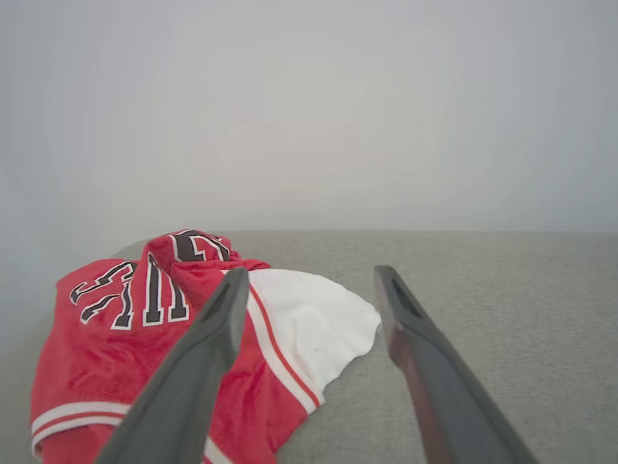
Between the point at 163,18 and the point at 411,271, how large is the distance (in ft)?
1.673

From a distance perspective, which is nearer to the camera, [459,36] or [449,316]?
[449,316]

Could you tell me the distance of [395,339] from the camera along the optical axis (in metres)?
0.082

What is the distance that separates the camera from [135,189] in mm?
633

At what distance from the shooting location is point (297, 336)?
243 mm

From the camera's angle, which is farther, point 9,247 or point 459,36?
point 9,247

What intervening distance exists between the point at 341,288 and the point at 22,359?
298 mm

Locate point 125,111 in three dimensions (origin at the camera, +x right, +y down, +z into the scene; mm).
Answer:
(-327, -213, 552)

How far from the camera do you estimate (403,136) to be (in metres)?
0.534

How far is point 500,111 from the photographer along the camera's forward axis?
0.499 metres

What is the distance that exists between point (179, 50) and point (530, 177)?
63.7 cm

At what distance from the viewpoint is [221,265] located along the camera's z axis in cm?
27.2

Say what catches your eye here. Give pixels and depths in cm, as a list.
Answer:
- red shirt (93, 367): 21.6 cm

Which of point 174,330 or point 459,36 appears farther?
point 459,36

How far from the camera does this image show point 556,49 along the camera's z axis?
1.448ft

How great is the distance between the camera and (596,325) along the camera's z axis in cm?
25.7

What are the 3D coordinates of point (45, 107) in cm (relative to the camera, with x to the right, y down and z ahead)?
(-48.3, -22.7, 56.0)

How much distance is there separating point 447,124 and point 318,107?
21.8cm
